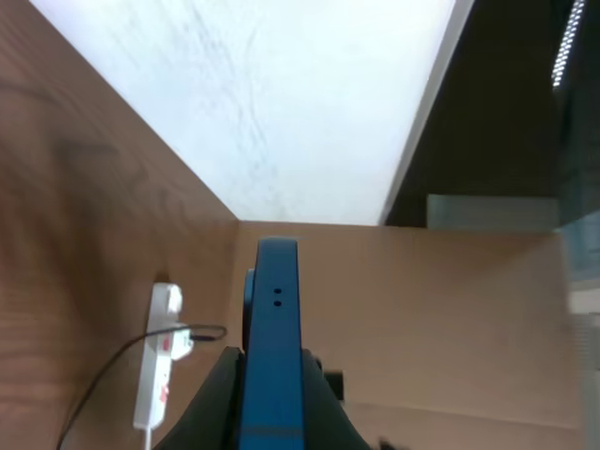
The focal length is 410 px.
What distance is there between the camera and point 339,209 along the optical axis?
3.021 feet

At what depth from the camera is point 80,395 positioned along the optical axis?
44.4cm

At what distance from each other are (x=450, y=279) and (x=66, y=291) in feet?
2.71

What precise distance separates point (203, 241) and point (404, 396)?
56.5 centimetres

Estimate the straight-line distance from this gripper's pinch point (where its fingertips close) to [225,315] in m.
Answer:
0.96

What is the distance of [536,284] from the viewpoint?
946 millimetres

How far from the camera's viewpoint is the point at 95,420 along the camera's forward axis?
0.47 m

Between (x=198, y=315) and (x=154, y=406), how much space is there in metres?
0.27

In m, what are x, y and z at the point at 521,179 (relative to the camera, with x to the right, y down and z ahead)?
(0.526, -0.109, 0.999)

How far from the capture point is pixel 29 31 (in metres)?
0.34

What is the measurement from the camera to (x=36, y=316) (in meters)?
0.37

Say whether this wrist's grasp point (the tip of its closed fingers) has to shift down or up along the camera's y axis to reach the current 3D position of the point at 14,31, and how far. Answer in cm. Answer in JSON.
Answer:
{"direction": "up", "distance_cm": 19.6}

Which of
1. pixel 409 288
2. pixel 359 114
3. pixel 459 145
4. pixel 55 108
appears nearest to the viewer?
pixel 55 108

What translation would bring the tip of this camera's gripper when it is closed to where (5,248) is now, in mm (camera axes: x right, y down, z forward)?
(-242, -14, 230)

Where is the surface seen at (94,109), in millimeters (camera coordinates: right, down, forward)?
(-231, -130, 438)

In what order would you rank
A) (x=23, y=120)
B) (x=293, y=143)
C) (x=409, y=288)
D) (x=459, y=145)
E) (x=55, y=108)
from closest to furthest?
1. (x=23, y=120)
2. (x=55, y=108)
3. (x=293, y=143)
4. (x=459, y=145)
5. (x=409, y=288)

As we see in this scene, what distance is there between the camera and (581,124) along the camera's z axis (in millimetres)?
2906

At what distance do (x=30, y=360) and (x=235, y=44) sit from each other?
0.36 metres

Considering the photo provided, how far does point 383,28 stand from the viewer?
0.35 m

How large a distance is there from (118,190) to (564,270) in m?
0.95

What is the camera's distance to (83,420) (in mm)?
449

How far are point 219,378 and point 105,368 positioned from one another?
0.50 meters

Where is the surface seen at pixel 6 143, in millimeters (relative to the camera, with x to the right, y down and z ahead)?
(-245, -69, 320)

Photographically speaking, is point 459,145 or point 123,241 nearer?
point 123,241

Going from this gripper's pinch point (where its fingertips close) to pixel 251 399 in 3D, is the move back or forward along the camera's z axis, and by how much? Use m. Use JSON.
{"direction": "back", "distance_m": 0.026}

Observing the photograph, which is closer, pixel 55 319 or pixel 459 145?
pixel 55 319

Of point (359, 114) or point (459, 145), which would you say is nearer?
point (359, 114)
